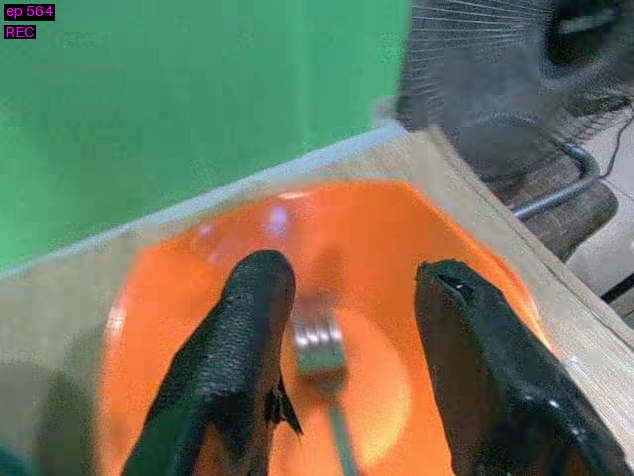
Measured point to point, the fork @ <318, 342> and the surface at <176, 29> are 209 mm apart.
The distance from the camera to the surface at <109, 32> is 232 mm.
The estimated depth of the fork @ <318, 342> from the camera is 244 mm.
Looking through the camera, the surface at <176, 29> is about 244 mm away.
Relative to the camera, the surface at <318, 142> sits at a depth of 354 mm.
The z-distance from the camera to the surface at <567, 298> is 270 mm.
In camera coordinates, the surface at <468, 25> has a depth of 403 mm.
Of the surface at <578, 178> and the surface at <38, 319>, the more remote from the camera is the surface at <578, 178>.
